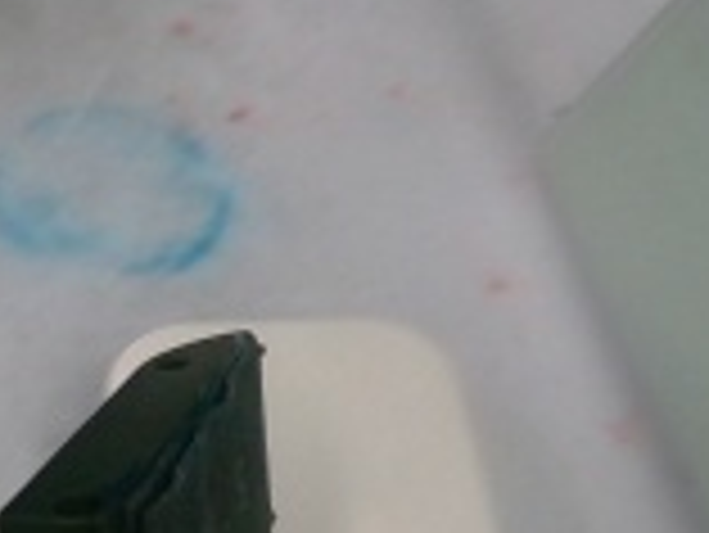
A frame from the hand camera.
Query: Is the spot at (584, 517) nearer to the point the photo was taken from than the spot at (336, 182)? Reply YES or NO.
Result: YES.
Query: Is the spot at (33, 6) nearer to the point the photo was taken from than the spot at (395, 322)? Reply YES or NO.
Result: NO.
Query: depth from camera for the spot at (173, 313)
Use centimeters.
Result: About 20.7 centimeters from the camera.
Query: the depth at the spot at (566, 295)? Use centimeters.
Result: It's roughly 22.9 centimeters from the lens.
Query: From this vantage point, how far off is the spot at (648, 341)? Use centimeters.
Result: 21.5 centimeters, roughly.
